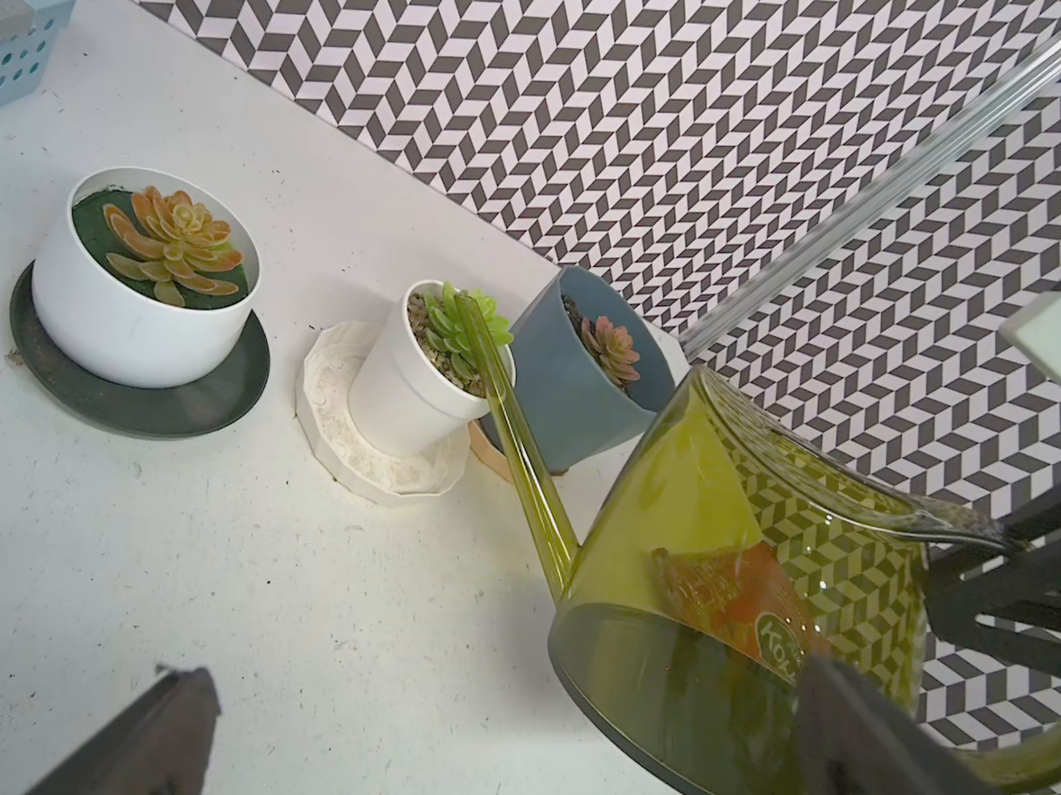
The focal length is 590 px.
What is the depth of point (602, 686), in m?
0.285
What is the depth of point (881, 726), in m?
0.074
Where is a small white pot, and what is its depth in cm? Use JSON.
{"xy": [141, 342], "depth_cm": 29.1}
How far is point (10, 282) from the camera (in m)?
0.314
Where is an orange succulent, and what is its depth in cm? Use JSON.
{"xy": [187, 243], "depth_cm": 30.2}
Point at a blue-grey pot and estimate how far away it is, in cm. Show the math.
Position in the image: (583, 414)
Edges: (546, 287), (620, 443)
Apparent span = √((620 − 546)² + (443 − 287)²) = 173 px
True span ≈ 12.8 cm
Depth = focal length × true span / apparent span = 590 × 12.8 / 173 = 43.7 cm
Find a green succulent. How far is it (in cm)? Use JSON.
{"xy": [438, 327], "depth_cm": 38.5}
